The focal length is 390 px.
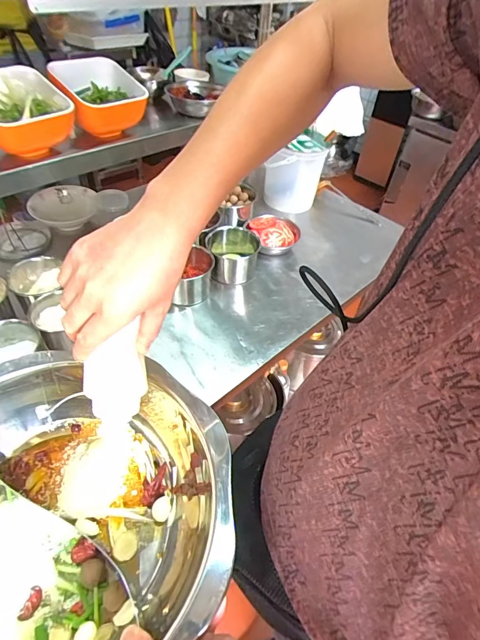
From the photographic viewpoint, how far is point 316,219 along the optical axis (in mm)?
1219

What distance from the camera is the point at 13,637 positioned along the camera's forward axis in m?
0.356

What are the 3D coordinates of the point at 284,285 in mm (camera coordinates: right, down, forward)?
(115, -88, 992)

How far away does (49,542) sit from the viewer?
1.350 feet

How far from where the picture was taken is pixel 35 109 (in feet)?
2.246

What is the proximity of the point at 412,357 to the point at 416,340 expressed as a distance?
12mm

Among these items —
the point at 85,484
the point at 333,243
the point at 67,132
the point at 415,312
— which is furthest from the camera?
the point at 333,243

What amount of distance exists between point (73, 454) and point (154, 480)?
4.23 inches

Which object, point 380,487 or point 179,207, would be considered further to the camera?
point 179,207

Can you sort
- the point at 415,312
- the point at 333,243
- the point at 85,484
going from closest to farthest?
1. the point at 415,312
2. the point at 85,484
3. the point at 333,243

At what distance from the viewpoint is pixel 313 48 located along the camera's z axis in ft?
1.137

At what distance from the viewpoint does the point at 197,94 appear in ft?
3.247

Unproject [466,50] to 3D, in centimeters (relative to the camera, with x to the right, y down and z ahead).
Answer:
(15.8, -18.9, 27.0)

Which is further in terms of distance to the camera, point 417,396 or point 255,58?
point 255,58

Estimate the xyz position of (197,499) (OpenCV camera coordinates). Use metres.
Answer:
(-0.053, 0.221, 0.476)

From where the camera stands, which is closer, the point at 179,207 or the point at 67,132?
the point at 179,207

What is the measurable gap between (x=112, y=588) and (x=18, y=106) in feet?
2.550

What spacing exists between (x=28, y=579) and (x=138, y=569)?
0.108 m

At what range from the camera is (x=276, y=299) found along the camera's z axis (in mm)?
956

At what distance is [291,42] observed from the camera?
349 millimetres

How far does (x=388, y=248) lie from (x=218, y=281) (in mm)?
532

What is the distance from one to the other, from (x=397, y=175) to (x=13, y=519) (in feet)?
7.344

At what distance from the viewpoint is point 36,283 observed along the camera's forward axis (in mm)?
868
